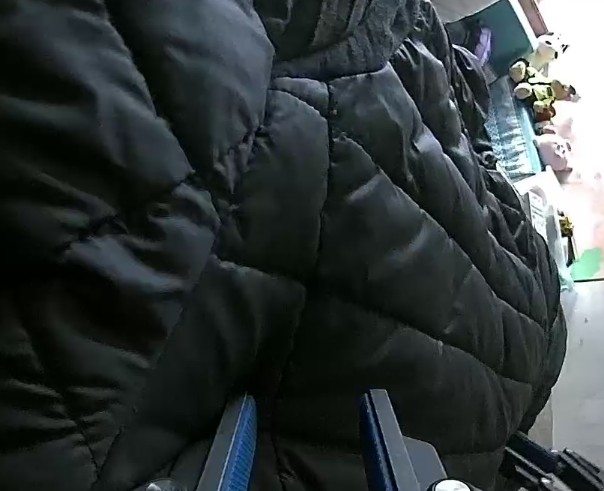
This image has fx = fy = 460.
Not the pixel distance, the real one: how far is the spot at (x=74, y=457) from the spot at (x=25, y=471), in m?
0.010 m.
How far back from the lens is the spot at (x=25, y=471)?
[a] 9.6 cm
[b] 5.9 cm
[b]
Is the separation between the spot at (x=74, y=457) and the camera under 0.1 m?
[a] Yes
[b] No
[a]
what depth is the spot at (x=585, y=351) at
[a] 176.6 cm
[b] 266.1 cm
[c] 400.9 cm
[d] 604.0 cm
[a]
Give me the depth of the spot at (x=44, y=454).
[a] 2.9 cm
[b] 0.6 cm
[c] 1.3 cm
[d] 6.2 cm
[d]
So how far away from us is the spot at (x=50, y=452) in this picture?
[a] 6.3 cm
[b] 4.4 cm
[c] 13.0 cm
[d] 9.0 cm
[a]
